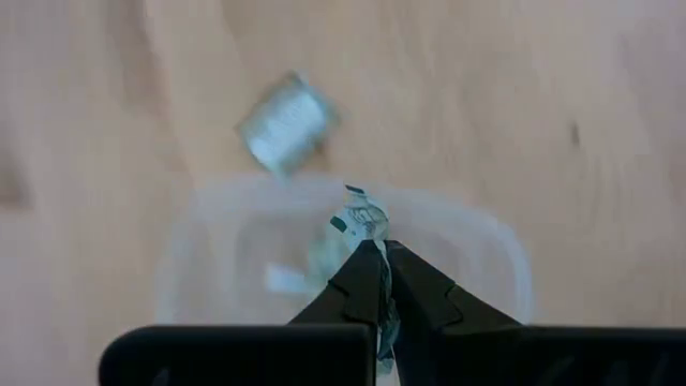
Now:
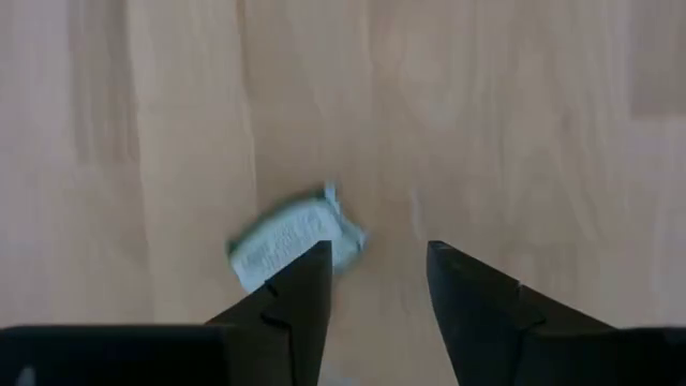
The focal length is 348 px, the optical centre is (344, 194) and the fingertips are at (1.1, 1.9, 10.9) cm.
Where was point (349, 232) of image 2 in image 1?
[324, 104]
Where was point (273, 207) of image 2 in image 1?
[264, 95]
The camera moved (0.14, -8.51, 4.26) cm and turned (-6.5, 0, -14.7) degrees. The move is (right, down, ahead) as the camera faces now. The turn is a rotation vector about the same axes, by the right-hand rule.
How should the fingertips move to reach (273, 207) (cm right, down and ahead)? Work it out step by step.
In image 1: (264, 95)
Lens distortion: small
Without the rotation = (264, 95) rotated by (6.5, 0, 14.7) degrees = (295, 33)
Disparity in y = 33 - 207 = -174 px
Pixels from centre = 33 - 194 = -161 px
Depth = (focal length * move down - pixels from centre * move ahead) / disparity = (348 * (-8.51) - (-161) * 4.26) / (-174) = (-2961.48 - (-685.86)) / (-174) = -2275.62 / (-174) = 13.1 cm
Right of the camera = (x - centre x) * depth / focal length = (273 - 344) * 13.1 / 348 = -2.7 cm
Down from the camera = (y - centre y) * depth / focal length = (207 - 194) * 13.1 / 348 = 0.5 cm
Offset = (right, down, depth) - fingertips = (-2.7, 0.5, 13.1) - (1.1, 1.9, 10.9) = (-3.8, -1.4, 2.2) cm
Is that point where the fingertips would close? no
